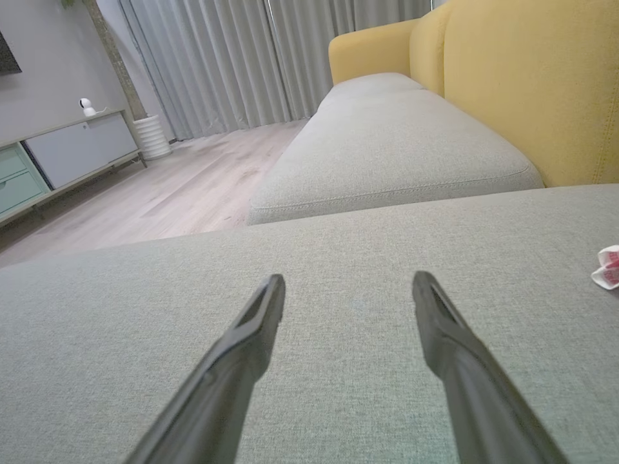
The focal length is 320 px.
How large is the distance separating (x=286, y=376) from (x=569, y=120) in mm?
564

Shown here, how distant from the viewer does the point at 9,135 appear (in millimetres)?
2266

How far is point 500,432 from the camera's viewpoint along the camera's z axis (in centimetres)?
5.5

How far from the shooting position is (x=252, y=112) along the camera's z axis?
3.69 meters

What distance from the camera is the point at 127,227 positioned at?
170.5 centimetres

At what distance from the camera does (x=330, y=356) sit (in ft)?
0.65

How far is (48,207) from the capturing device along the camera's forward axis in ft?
8.09

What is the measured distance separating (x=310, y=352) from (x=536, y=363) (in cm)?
13.4

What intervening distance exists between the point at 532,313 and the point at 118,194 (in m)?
2.64

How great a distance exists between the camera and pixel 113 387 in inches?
8.70

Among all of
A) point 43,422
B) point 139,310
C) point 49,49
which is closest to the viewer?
point 43,422

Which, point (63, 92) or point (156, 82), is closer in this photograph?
point (63, 92)

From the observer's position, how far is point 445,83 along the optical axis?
1343 mm

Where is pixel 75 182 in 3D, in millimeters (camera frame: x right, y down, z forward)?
(-1547, -327, 2276)

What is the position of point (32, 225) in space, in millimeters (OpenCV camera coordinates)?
(-1750, -39, 2155)

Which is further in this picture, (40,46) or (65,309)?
(40,46)

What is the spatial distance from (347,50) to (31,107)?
2305 mm

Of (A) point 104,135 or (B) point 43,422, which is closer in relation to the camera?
(B) point 43,422

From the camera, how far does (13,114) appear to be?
90.32 inches

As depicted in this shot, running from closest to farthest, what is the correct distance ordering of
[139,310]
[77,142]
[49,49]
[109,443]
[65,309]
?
[109,443] → [139,310] → [65,309] → [77,142] → [49,49]

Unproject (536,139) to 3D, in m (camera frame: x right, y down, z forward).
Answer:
(0.419, -0.173, 0.555)

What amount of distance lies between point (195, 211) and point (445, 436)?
1.70 m

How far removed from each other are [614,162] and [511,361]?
1.454 feet
